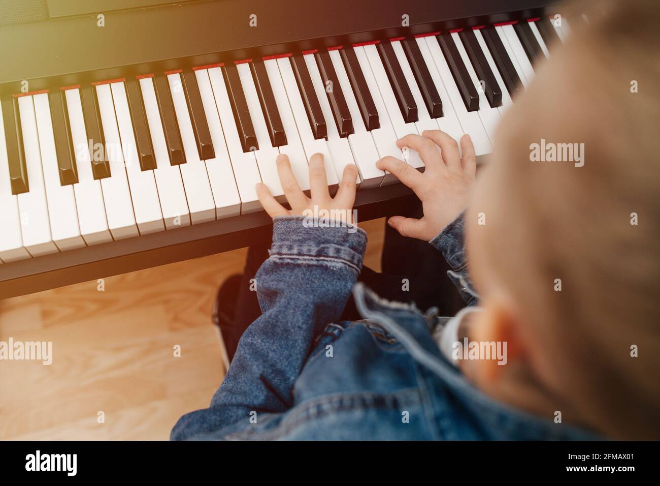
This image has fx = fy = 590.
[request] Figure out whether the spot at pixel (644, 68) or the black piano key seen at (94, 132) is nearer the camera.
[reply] The spot at pixel (644, 68), by the look of it.
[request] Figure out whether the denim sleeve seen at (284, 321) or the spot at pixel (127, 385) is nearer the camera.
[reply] The denim sleeve seen at (284, 321), by the look of it.
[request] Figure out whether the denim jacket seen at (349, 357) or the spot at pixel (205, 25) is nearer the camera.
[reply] The denim jacket seen at (349, 357), by the look of it.
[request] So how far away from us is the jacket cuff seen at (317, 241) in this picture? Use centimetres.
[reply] Around 53.4 cm.
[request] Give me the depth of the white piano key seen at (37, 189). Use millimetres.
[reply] I'd estimate 510 mm.
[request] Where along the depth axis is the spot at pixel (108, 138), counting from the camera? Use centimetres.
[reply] It's about 52.9 cm away.
